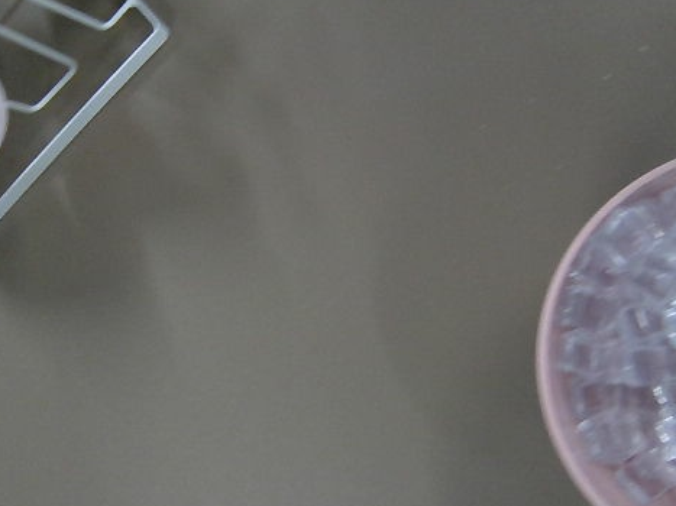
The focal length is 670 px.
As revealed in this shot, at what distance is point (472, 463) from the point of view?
1.302 feet

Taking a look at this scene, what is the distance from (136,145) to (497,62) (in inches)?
9.06

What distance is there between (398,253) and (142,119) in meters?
0.186

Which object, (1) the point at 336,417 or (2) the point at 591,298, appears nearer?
(2) the point at 591,298

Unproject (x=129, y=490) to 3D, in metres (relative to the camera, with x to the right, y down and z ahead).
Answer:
(-0.137, 0.157, 0.442)

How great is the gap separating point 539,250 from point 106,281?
0.275 m

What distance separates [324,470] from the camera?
1.362 feet

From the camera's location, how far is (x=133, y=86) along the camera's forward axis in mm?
442

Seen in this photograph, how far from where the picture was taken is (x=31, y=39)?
0.453m

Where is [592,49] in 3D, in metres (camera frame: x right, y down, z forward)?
(0.145, -0.116, 0.385)

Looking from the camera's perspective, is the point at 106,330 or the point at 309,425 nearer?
the point at 309,425

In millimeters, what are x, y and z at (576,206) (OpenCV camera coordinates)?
(138, -27, 386)

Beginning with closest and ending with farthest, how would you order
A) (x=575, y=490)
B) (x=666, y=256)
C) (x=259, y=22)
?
(x=666, y=256)
(x=575, y=490)
(x=259, y=22)

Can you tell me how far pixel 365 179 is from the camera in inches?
16.18

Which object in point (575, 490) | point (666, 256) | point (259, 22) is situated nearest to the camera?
point (666, 256)

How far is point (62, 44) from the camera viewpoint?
44.9cm

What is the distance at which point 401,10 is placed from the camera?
0.407 meters

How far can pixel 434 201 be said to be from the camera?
0.403 metres

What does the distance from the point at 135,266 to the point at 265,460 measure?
5.92 inches

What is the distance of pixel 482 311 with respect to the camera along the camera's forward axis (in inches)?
15.60

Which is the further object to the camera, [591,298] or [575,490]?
[575,490]

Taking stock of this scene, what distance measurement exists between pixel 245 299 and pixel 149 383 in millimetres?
86

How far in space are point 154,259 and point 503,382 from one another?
0.233m
